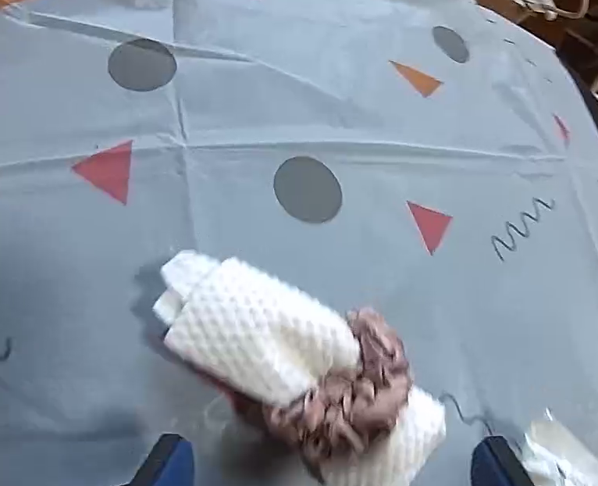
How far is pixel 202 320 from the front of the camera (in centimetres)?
14.0

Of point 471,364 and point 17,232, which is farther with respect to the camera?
point 471,364

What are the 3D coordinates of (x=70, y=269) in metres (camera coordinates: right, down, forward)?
(-0.080, 0.007, 0.155)

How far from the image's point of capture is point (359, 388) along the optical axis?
0.460 ft

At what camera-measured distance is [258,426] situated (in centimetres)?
15.8

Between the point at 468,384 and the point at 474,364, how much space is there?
0.034 feet

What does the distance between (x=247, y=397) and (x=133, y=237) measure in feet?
0.23

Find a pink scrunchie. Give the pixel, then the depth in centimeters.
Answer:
[350,400], 13.8 centimeters

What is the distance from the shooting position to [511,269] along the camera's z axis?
23.7cm

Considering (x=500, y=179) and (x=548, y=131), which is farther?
(x=548, y=131)

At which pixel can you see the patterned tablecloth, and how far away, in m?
[21,156], 0.162 m

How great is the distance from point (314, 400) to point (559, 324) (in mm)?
173

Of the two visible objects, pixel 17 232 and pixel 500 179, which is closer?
pixel 17 232

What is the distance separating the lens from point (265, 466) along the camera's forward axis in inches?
6.02

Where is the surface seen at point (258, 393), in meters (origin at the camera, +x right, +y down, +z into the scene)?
(-0.013, 0.045, 0.139)

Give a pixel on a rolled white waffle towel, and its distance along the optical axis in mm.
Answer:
(255, 330), 142 mm

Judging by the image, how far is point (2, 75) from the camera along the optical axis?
0.17 meters

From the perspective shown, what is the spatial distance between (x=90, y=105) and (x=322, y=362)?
0.14m

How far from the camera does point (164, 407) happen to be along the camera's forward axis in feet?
0.49

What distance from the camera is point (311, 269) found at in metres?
0.19
